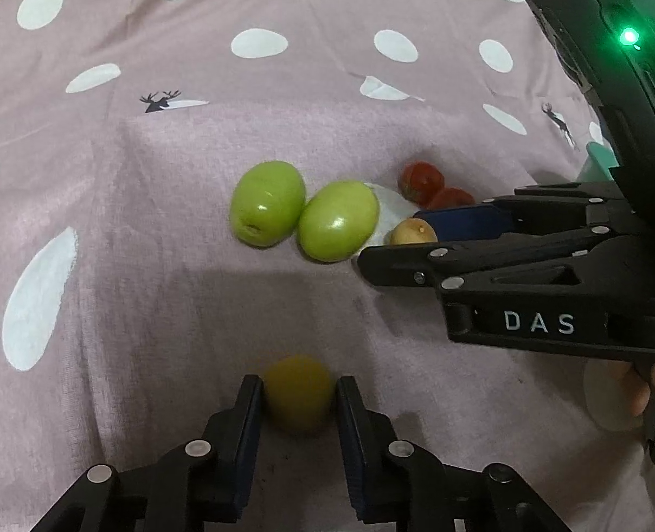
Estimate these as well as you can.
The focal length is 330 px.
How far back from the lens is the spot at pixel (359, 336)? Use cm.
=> 14.6 centimeters
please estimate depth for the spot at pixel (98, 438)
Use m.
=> 0.074 meters
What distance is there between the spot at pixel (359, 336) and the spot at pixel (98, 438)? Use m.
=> 0.112 meters
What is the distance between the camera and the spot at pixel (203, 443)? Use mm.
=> 73 millimeters
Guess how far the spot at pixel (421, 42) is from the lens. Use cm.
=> 42.1 centimeters
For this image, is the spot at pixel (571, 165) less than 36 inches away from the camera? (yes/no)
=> yes
